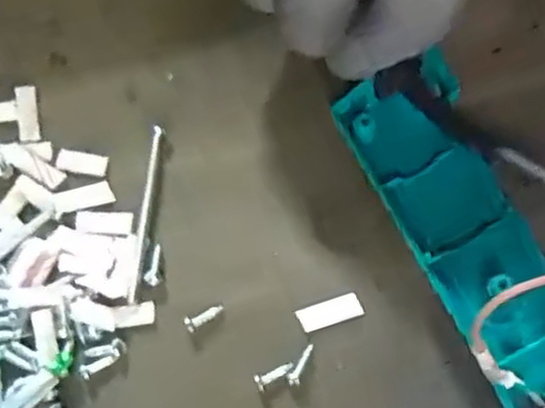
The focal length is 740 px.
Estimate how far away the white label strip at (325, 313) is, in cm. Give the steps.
Endpoints: (299, 323), (360, 303)
Physical size ≈ 2.1 cm
Size in pixels = √((360 - 299)² + (323 - 303)²) = 64 px
Depth = focal length · physical size / size in pixels = 740 · 2.1 / 64 = 24.3 cm
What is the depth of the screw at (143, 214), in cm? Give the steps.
Endpoints: (160, 126), (131, 302)
Physical size ≈ 6.0 cm
Size in pixels = √((160 - 131)² + (302 - 126)²) = 178 px
Depth = focal length · physical size / size in pixels = 740 · 6.0 / 178 = 24.9 cm
